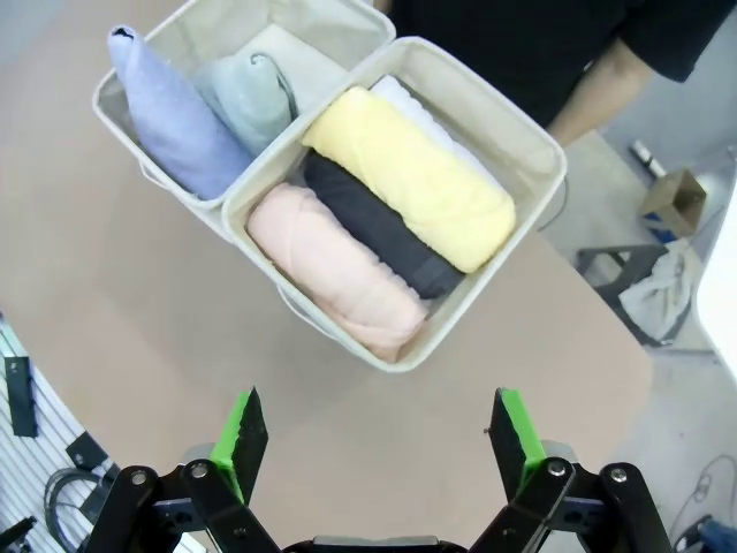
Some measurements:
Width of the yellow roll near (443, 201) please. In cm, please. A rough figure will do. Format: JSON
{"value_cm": 7}
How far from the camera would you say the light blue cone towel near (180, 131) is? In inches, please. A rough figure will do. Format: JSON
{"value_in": 15}
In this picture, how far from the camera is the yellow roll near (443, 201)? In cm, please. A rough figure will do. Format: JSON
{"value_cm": 37}
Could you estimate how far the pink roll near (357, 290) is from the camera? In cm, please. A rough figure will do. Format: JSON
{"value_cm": 41}
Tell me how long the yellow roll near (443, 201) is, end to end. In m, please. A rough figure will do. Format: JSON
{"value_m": 0.21}
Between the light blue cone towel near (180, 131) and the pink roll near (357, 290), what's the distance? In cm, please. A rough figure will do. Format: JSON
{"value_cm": 25}
